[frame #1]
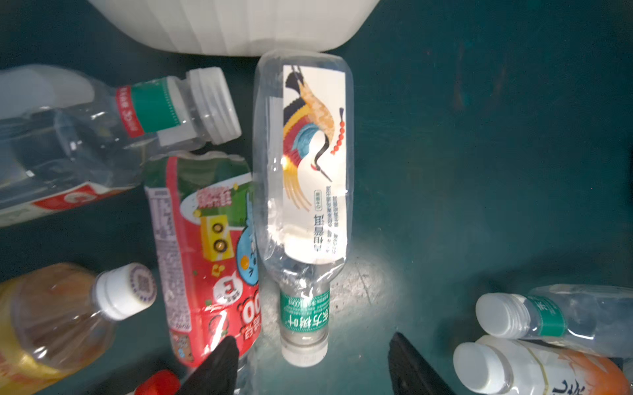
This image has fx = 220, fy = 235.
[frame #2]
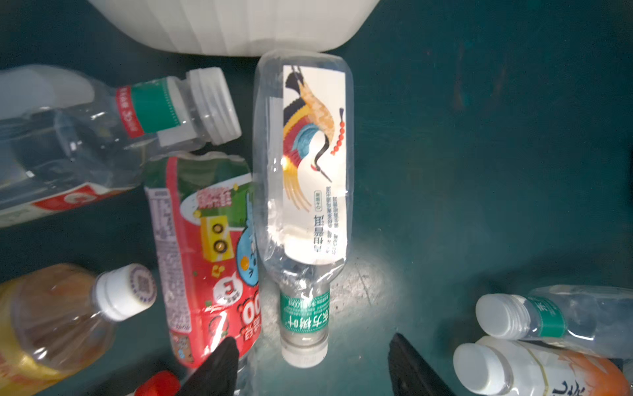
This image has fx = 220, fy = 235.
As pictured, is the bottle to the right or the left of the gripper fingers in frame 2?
Right.
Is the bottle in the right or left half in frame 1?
Right.
